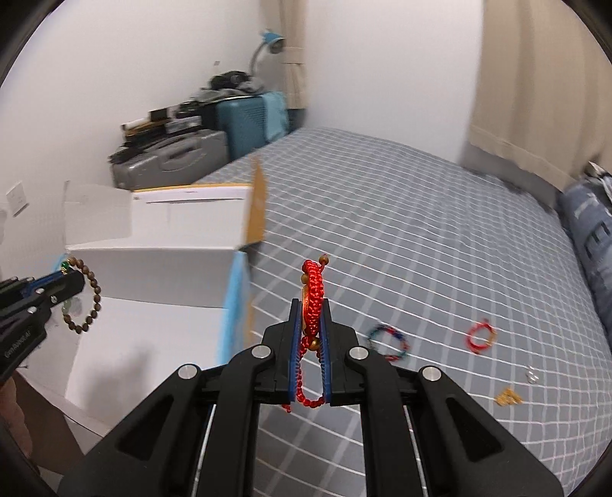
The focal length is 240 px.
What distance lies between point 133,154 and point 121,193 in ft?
1.067

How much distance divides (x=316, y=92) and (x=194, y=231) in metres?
1.007

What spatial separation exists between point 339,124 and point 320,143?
232 mm

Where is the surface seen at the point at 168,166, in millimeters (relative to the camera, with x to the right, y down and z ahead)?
(-481, -279, 649)

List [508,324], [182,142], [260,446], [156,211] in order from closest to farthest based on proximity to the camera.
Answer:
[260,446], [508,324], [156,211], [182,142]

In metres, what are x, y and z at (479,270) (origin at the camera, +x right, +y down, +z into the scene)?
(0.395, 0.051, 0.455)

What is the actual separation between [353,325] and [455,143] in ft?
3.281

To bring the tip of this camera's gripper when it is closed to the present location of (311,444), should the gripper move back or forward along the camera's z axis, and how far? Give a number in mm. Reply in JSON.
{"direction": "forward", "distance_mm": 69}

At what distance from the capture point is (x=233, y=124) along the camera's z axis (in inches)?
32.33

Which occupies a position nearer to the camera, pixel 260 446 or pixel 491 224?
pixel 260 446

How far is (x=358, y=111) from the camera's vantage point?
1.011 meters

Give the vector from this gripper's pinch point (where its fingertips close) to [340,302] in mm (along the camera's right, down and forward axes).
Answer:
(44, 49, 238)

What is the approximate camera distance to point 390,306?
1.211 feet

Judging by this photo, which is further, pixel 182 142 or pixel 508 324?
pixel 182 142

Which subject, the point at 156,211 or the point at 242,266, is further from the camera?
the point at 156,211

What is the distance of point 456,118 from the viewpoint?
0.797m

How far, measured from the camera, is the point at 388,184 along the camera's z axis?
0.768 m

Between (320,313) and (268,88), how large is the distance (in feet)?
4.224

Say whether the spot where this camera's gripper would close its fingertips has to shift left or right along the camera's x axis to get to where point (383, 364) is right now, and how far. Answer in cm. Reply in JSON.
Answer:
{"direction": "right", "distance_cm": 2.2}

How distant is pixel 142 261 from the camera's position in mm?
261

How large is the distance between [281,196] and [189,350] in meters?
0.479

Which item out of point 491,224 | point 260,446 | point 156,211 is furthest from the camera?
point 491,224

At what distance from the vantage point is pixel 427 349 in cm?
30.3

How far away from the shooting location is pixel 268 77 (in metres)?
1.014

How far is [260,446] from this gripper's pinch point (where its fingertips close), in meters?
0.205

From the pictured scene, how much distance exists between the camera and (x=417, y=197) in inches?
28.21

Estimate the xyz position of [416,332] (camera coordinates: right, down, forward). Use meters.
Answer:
(0.163, 0.130, 0.329)
